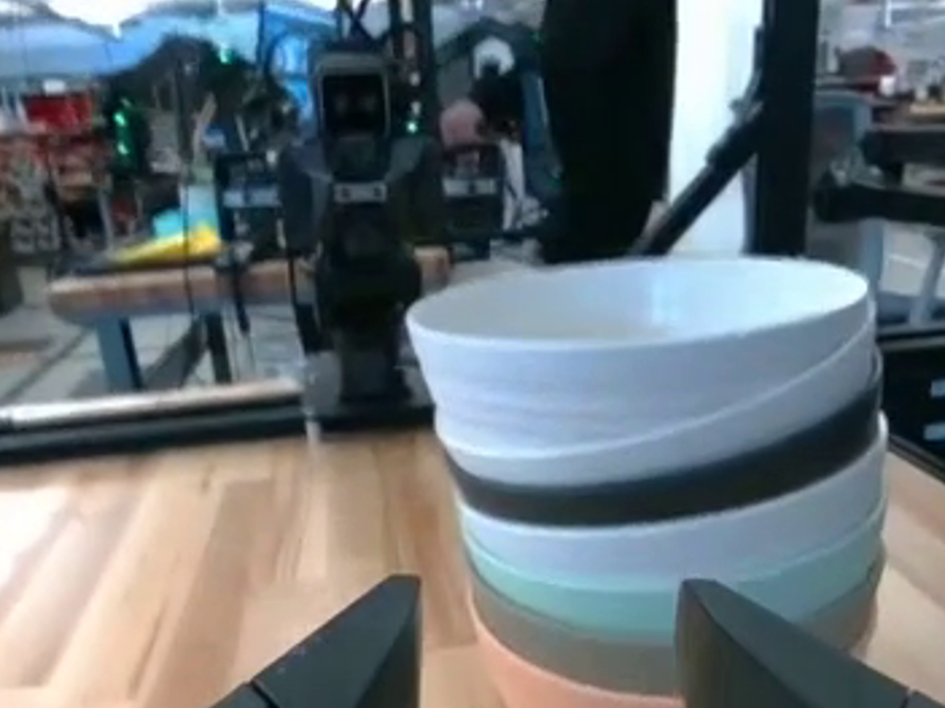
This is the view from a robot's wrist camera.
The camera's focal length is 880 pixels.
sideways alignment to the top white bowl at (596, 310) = 3 cm right
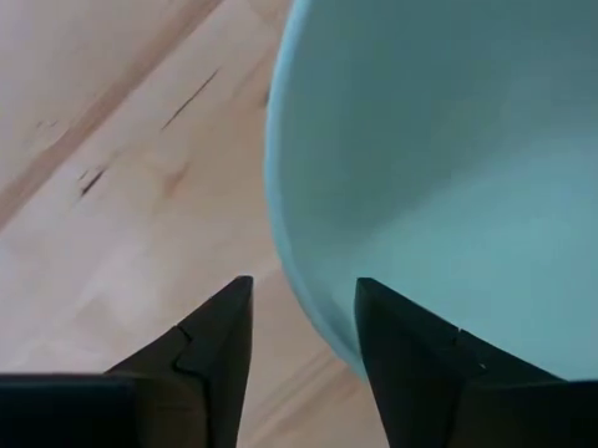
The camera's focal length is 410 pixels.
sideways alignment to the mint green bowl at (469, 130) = 6 cm right
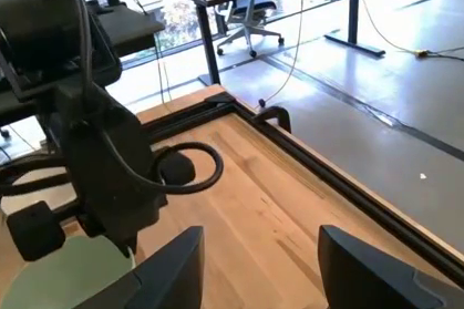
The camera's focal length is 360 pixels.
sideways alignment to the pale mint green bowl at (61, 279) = 23 cm left
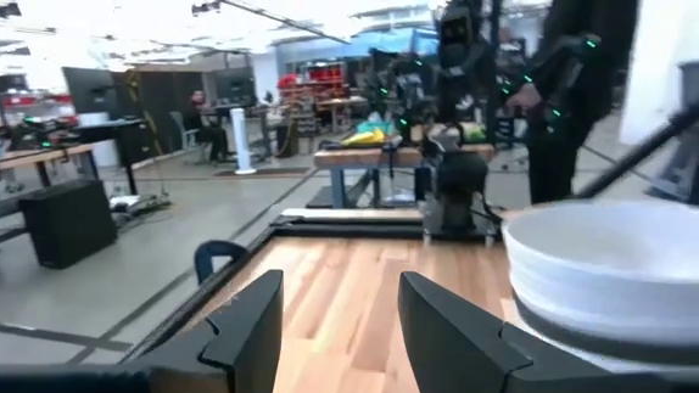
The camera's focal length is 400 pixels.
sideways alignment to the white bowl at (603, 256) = 22 cm right
